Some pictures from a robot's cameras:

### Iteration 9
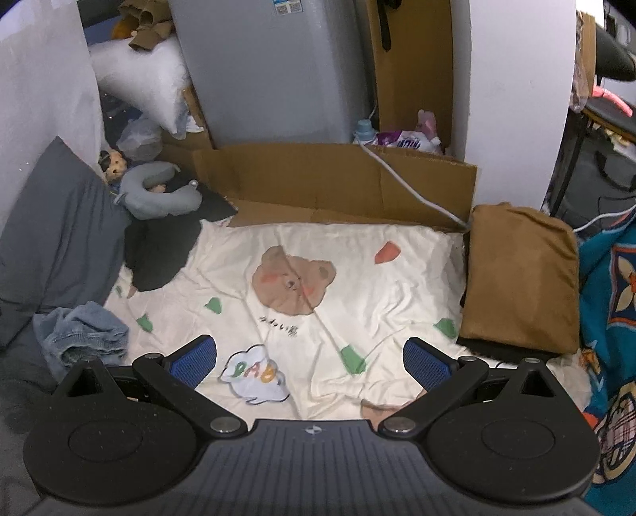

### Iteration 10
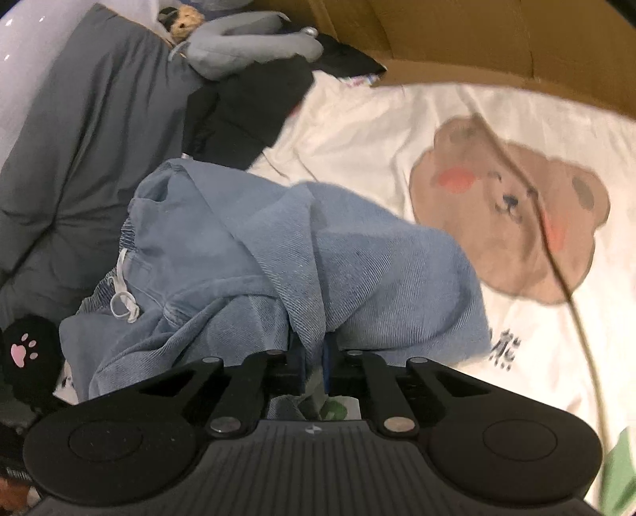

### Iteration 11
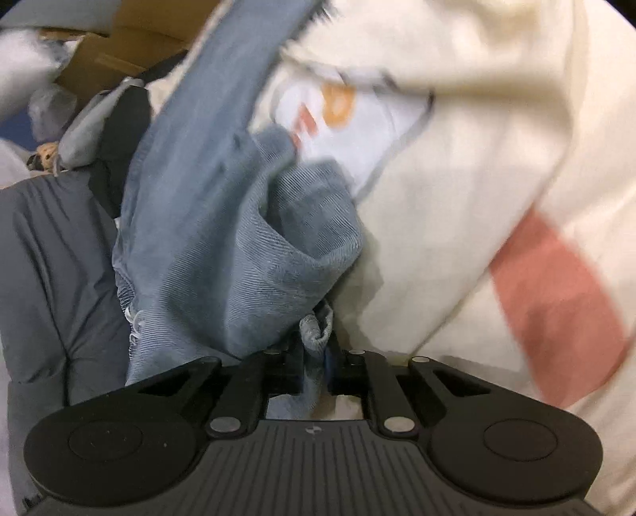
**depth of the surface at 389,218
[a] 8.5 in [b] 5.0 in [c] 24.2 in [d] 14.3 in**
[b] 5.0 in

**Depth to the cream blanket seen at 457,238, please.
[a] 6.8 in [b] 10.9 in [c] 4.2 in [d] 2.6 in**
[c] 4.2 in

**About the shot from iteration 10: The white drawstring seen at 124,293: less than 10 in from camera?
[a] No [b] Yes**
[a] No

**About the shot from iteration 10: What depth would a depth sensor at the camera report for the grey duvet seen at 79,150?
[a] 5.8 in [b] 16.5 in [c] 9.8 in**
[b] 16.5 in

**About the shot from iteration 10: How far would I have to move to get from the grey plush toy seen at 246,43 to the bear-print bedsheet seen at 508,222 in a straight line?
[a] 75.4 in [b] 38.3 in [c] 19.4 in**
[c] 19.4 in

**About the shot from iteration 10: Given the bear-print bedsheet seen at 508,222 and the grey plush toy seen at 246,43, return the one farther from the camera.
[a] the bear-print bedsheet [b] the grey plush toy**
[b] the grey plush toy

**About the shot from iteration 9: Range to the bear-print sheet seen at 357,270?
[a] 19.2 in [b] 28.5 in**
[b] 28.5 in

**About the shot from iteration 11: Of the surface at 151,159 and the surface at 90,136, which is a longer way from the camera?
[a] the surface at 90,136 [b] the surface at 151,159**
[a] the surface at 90,136

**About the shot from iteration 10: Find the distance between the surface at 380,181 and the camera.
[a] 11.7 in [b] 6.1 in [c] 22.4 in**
[a] 11.7 in

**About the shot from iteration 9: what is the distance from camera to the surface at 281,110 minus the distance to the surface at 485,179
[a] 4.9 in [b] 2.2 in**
[a] 4.9 in

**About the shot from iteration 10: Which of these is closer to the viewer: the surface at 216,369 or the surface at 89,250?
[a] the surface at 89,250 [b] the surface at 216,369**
[b] the surface at 216,369

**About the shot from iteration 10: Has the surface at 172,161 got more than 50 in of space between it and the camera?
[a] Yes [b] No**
[b] No

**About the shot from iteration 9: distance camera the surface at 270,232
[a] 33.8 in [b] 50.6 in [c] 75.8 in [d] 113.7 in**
[a] 33.8 in

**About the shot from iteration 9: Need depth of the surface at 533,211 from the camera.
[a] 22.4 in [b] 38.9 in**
[a] 22.4 in

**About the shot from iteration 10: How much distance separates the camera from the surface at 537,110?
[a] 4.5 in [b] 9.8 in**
[b] 9.8 in

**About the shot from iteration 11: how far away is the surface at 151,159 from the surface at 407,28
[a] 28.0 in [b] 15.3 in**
[b] 15.3 in

